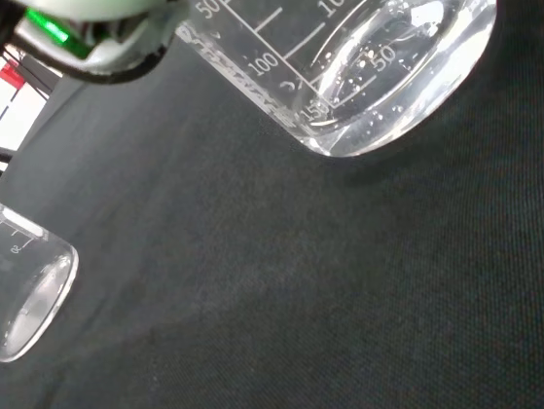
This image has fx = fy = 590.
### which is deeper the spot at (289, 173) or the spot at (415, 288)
Given the spot at (289, 173) and the spot at (415, 288), the farther one from the lens is the spot at (289, 173).

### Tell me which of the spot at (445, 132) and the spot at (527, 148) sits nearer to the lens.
Comparing the spot at (445, 132) with the spot at (527, 148), the nearer to the camera is the spot at (527, 148).

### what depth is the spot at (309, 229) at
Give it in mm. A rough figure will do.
The spot at (309, 229) appears at a camera distance of 151 mm.

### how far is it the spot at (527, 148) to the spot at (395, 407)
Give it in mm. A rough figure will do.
A straight line from the spot at (527, 148) to the spot at (395, 407) would be 54 mm long.

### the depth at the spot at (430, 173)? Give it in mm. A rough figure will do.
The camera is separated from the spot at (430, 173) by 130 mm.

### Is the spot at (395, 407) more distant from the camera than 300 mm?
No.

